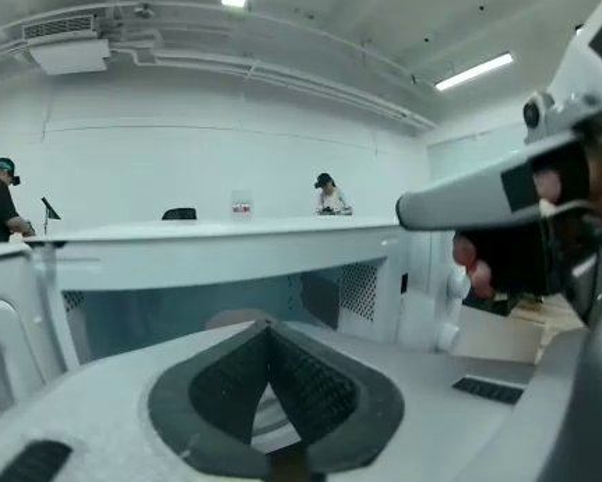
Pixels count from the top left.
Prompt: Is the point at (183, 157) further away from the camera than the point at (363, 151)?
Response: No

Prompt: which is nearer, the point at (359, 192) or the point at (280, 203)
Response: Looks like the point at (280, 203).

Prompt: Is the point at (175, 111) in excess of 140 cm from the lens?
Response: Yes

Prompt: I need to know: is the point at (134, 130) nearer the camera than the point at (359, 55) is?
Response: Yes

